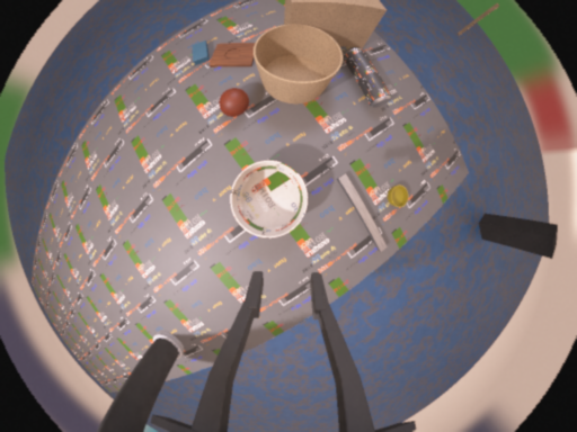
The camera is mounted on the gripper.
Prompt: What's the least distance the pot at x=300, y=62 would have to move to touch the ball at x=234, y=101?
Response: ~38 millimeters

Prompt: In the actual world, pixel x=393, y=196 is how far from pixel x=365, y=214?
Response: ~82 millimeters

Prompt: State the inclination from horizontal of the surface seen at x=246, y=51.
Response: ~1°

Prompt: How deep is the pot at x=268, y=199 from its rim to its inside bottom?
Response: ~64 millimeters

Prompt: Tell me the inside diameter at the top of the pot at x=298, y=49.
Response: ~145 millimeters

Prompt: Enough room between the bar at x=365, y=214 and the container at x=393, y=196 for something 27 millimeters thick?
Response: yes

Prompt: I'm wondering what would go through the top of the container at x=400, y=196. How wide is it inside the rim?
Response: ~42 millimeters

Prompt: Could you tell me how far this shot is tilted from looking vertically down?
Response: ~7°

